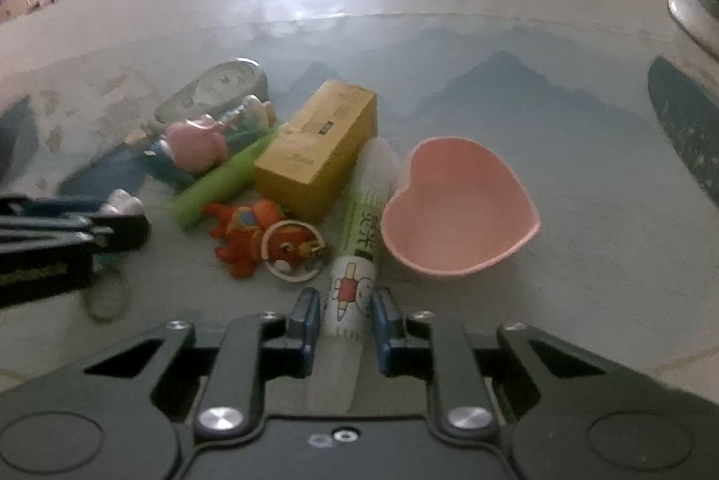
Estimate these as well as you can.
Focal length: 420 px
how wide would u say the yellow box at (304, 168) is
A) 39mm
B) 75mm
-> A) 39mm
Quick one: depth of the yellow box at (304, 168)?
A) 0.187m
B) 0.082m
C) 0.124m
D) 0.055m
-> A) 0.187m
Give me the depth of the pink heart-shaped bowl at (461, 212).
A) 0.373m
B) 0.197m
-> B) 0.197m
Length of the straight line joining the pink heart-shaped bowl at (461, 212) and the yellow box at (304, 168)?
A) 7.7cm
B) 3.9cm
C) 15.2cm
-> A) 7.7cm
